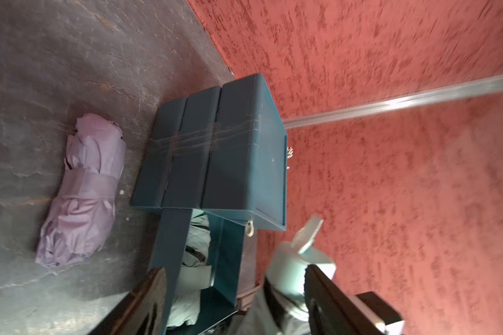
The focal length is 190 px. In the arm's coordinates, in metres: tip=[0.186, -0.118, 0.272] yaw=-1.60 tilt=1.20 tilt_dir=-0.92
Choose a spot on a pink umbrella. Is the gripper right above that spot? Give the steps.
Pink umbrella: pixel (77, 227)
Where the gripper would land: (25, 234)
Error right in the image ≈ 0.022 m
Error up in the image ≈ 0.008 m
Image right, in the arm's axes = (cos(yaw), sin(yaw)) = (cos(-1.60), sin(-1.60)) = (-0.029, -1.000)
Image up, in the arm's axes = (-sin(yaw), cos(yaw)) = (1.000, -0.029)
Move = error right · image right + error up · image up = 0.022 · (-0.029, -1.000) + 0.008 · (1.000, -0.029) = (0.007, -0.022) m
New position = tip + move = (0.186, -0.118) + (0.007, -0.022) = (0.193, -0.140) m
Distance to move = √(0.007² + (-0.022)²) = 0.023 m
Lined up (within 0.02 m)? 0.023 ≥ 0.02, so no
